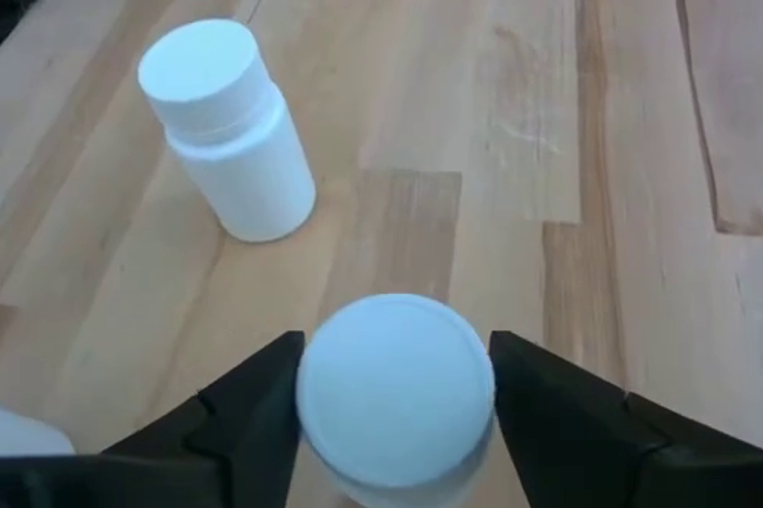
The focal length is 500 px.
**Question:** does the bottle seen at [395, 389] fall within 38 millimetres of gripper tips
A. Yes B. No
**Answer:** A. Yes

